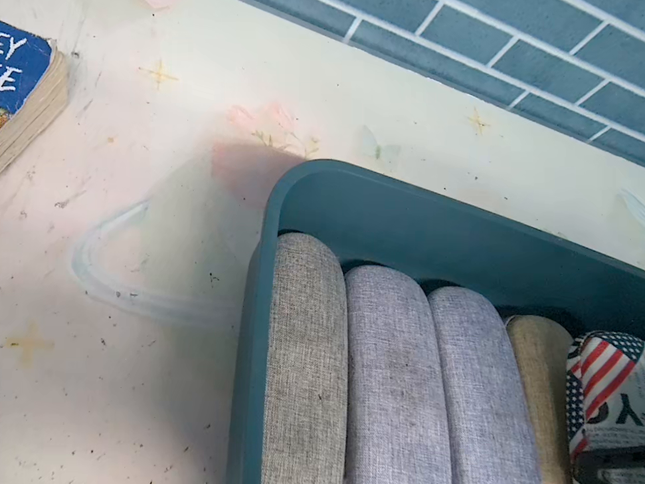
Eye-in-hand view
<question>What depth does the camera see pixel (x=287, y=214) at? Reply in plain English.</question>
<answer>From where the picture was taken, pixel (x=287, y=214) is about 11.1 in away.</answer>
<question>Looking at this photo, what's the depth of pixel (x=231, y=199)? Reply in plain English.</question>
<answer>Looking through the camera, pixel (x=231, y=199) is about 12.4 in away.</answer>
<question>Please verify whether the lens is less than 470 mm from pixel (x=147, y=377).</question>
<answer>yes</answer>
